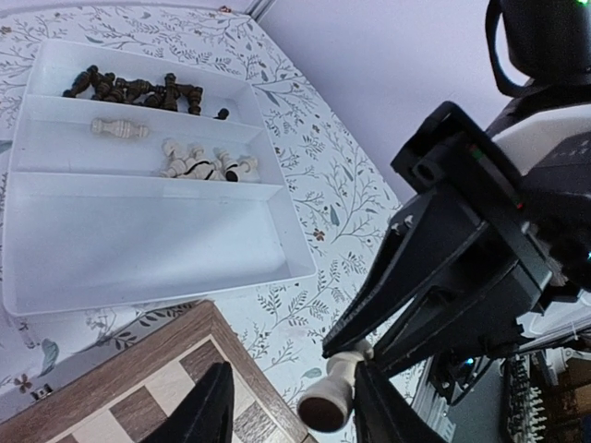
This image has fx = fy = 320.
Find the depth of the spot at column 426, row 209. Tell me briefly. Maybe 0.102 meters.
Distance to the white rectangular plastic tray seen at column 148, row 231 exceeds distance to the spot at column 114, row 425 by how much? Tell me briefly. Around 0.104 meters, I think.
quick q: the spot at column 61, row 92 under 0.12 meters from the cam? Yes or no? no
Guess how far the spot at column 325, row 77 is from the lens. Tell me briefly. Roughly 0.619 meters from the viewpoint.
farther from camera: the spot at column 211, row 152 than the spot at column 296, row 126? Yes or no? no
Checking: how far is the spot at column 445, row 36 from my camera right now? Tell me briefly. Maybe 0.461 meters.
